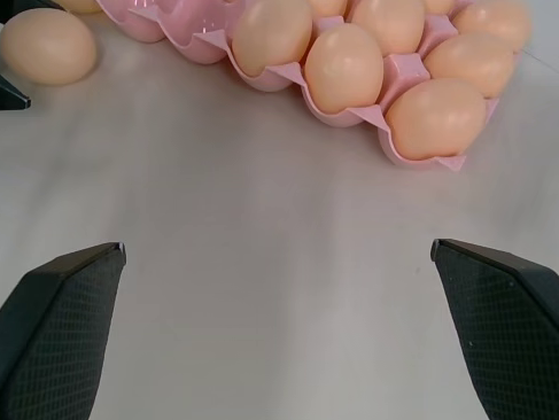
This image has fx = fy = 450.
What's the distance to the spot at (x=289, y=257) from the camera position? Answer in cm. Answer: 21.3 cm
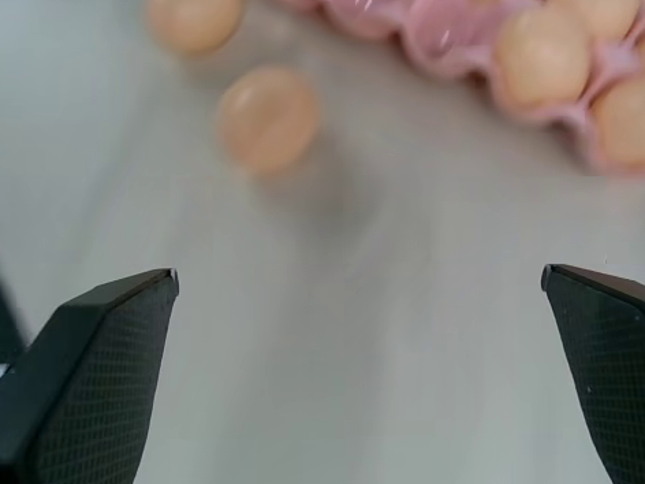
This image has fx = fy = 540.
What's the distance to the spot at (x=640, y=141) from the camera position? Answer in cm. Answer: 21.0 cm
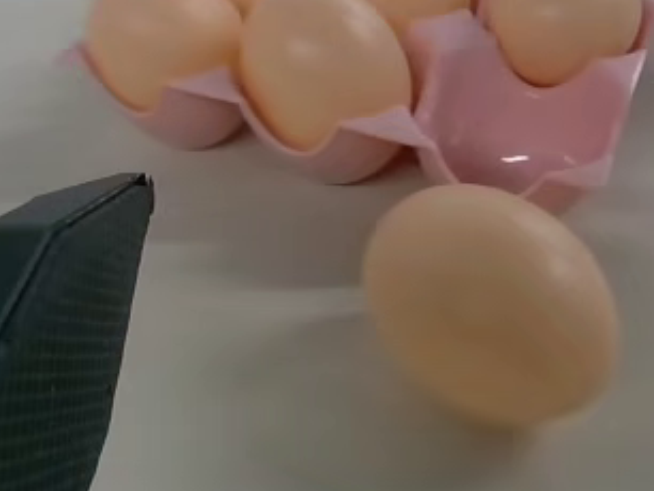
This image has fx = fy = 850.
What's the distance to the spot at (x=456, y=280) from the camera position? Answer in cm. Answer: 14.2 cm
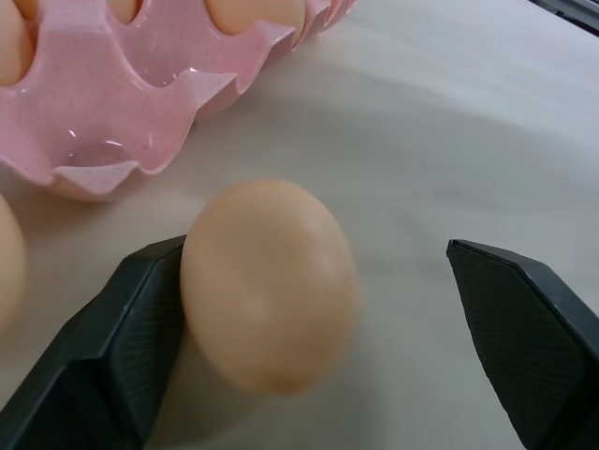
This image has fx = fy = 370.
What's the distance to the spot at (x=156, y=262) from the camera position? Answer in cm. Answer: 7.3 cm
